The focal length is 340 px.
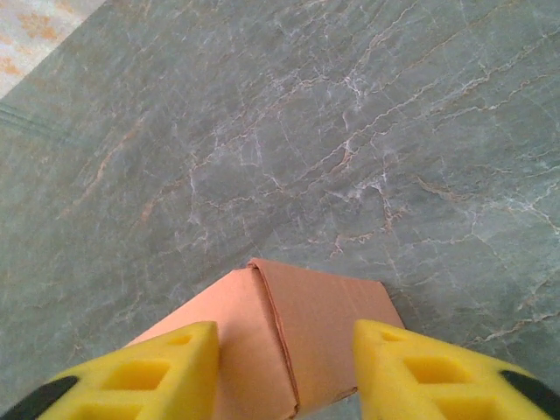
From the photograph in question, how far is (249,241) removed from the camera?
23.1cm

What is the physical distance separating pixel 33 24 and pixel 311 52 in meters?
0.521

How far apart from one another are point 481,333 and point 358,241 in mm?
71

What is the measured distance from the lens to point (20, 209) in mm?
490

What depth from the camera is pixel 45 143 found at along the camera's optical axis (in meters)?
0.489

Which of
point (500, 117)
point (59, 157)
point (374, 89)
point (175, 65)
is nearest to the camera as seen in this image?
point (500, 117)

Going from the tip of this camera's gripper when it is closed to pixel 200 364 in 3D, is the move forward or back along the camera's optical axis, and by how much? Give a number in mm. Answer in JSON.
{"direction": "back", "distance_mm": 17}

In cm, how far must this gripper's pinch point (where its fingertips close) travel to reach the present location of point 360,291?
6.1

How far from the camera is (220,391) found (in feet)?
0.296

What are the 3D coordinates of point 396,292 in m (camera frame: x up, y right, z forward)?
(-0.043, 0.056, 0.170)

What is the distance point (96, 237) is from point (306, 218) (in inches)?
9.83

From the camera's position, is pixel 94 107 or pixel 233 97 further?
pixel 94 107

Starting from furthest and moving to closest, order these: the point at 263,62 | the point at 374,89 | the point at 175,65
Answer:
the point at 175,65, the point at 263,62, the point at 374,89

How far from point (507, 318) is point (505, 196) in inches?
2.08

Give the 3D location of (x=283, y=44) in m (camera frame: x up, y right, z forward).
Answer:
(0.123, 0.000, 0.256)

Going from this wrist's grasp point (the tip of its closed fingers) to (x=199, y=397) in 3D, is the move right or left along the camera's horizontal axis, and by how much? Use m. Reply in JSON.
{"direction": "left", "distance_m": 0.019}

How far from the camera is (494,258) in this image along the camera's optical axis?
0.150 meters

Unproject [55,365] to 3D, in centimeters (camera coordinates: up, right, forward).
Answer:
(-15.8, -22.8, 33.9)

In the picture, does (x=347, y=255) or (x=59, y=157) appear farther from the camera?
(x=59, y=157)

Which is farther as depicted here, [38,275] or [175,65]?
[38,275]

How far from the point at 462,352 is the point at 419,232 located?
0.105m

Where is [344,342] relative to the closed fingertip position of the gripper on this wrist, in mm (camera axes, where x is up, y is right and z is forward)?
(-8, 19, 14)

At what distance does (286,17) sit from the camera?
0.858 feet

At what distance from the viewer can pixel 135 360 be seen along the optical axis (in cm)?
7.1

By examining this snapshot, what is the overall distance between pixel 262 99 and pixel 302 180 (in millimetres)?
80

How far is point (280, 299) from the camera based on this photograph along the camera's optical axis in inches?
3.76

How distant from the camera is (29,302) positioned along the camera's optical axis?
15.94 inches
